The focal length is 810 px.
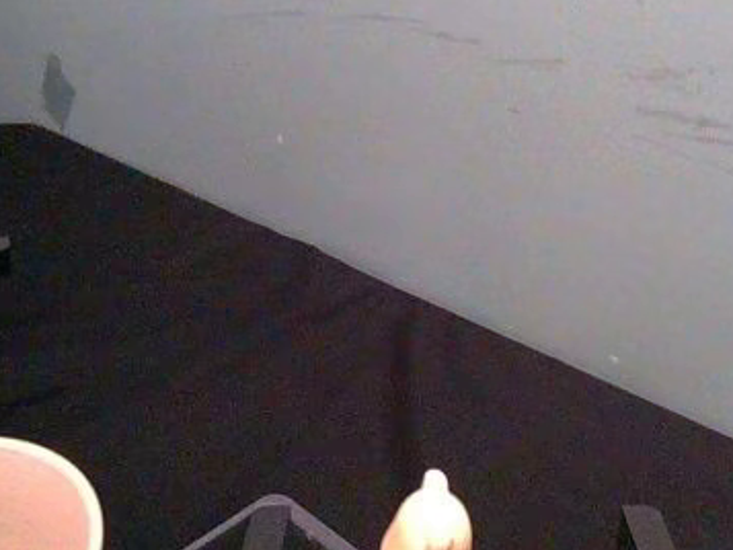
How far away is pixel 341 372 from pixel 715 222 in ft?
0.71

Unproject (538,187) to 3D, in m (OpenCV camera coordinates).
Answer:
(0.098, -0.050, 0.455)

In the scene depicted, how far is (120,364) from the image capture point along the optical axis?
1.572 ft

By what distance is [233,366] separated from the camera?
47.3cm

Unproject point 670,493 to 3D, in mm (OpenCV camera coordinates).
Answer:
(146, 105, 378)

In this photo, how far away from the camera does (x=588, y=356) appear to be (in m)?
0.47

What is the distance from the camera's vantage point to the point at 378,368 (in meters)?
0.47

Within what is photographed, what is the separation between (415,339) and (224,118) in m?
0.26

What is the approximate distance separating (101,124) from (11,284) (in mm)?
259

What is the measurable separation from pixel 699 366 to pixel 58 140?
654mm

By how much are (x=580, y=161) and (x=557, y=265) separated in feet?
0.21

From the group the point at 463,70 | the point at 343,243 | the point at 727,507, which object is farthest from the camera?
the point at 343,243

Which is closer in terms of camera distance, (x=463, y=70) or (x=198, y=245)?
(x=463, y=70)

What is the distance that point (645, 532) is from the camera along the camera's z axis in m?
0.15

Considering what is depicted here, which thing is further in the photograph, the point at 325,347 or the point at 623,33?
the point at 325,347

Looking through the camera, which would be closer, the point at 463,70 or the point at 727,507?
the point at 727,507

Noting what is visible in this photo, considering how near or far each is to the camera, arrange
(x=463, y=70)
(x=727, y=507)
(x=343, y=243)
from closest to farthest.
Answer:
(x=727, y=507)
(x=463, y=70)
(x=343, y=243)

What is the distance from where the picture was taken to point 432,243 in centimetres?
52.8

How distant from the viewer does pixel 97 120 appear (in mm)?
780

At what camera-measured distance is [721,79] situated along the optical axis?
36.2cm

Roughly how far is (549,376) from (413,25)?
0.22m

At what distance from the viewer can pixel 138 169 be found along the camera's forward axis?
752mm

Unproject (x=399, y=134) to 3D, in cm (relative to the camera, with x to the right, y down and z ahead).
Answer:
(2.1, -8.9, 51.5)
